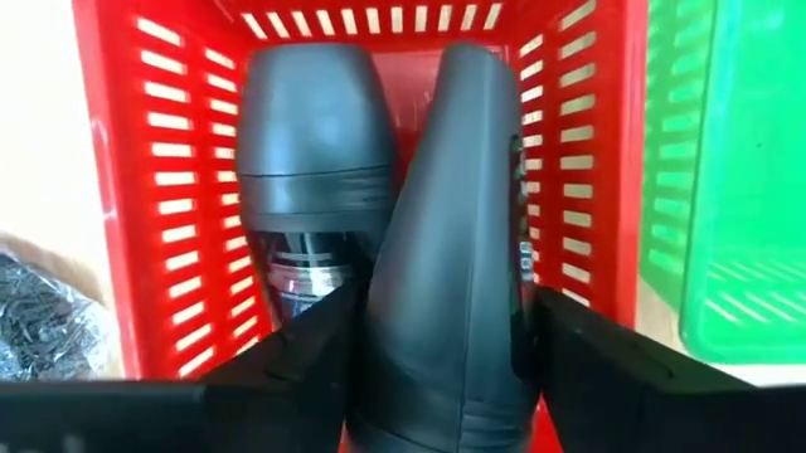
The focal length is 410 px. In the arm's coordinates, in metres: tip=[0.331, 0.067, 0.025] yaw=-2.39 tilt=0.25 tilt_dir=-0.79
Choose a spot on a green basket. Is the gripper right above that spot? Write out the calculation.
Green basket: pixel (753, 233)
Where the gripper would land: (442, 297)
Gap right in the picture ≈ 0.112 m
Gap up in the picture ≈ 0.013 m
Picture right, in the arm's axes = (cos(yaw), sin(yaw)) = (cos(-2.39), sin(-2.39)) = (-0.731, -0.683)
Picture up, in the arm's axes = (-sin(yaw), cos(yaw)) = (0.683, -0.731)
Move = gap right × picture right + gap up × picture up = 0.112 × (-0.731, -0.683) + 0.013 × (0.683, -0.731) = (-0.073, -0.086) m
Goal = tip + move = (0.331, 0.067) + (-0.073, -0.086) = (0.258, -0.019) m
Distance to move = √((-0.073)² + (-0.086)²) = 0.113 m
Lined up (within 0.02 m)? 0.113 ≥ 0.02, so no
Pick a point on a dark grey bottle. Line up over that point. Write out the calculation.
Dark grey bottle: pixel (317, 155)
Where the gripper would land: (442, 297)
Gap right in the picture ≈ -0.030 m
Gap up in the picture ≈ 0.036 m
Picture right, in the arm's axes = (cos(yaw), sin(yaw)) = (cos(-2.39), sin(-2.39)) = (-0.731, -0.683)
Picture up, in the arm's axes = (-sin(yaw), cos(yaw)) = (0.683, -0.731)
Move = gap right × picture right + gap up × picture up = -0.030 × (-0.731, -0.683) + 0.036 × (0.683, -0.731) = (0.047, -0.006) m
Goal = tip + move = (0.331, 0.067) + (0.047, -0.006) = (0.378, 0.061) m
Distance to move = √(0.047² + (-0.006)²) = 0.047 m
Lined up to begin with (within 0.02 m)? 0.047 ≥ 0.02, so no
